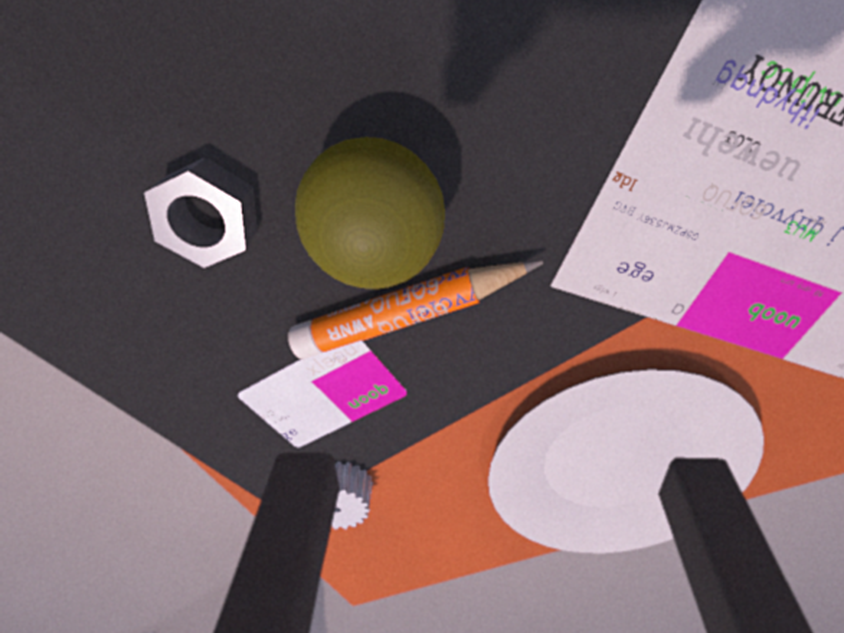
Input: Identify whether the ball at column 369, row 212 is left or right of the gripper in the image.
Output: Left.
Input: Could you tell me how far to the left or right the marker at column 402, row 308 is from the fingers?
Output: Left by 3.8 centimeters.
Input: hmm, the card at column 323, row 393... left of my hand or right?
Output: Left.
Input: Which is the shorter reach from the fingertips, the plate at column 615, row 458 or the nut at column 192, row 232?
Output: The nut.
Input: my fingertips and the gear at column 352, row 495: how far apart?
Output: 24.1 centimeters.
